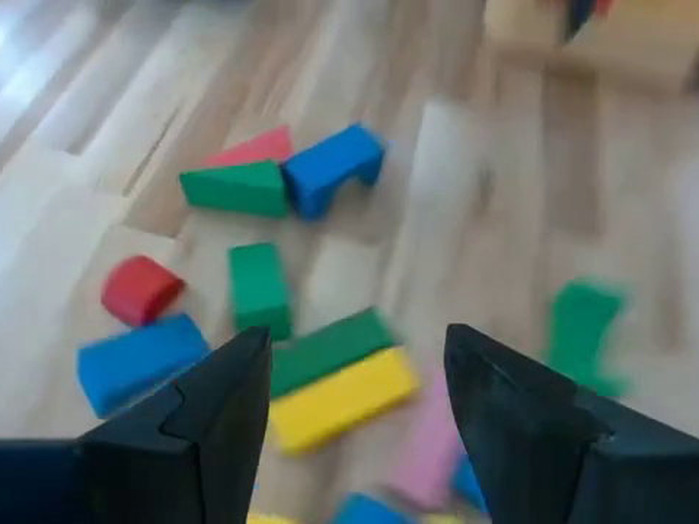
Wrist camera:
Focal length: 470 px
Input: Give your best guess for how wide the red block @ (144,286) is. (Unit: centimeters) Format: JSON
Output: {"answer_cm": 3.5}
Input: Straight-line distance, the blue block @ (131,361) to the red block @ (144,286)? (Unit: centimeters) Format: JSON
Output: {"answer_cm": 4.1}
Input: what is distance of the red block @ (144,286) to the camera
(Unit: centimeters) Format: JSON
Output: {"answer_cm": 25.7}
